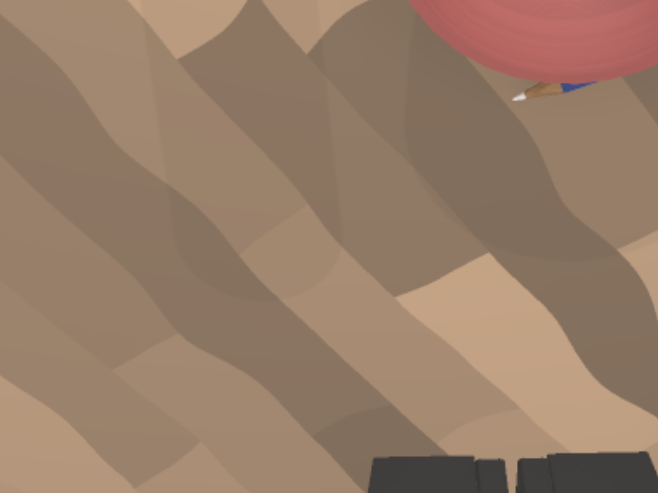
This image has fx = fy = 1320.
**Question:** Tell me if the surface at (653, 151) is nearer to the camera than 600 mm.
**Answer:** yes

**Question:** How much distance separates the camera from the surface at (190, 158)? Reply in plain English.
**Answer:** It's 424 mm away.

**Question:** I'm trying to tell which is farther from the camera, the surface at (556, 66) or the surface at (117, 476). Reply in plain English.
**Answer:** Farther: the surface at (117, 476)

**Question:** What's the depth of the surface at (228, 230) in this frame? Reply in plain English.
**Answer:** I'd estimate 440 mm.

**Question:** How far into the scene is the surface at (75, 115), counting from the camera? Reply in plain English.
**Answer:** The depth is 416 mm.

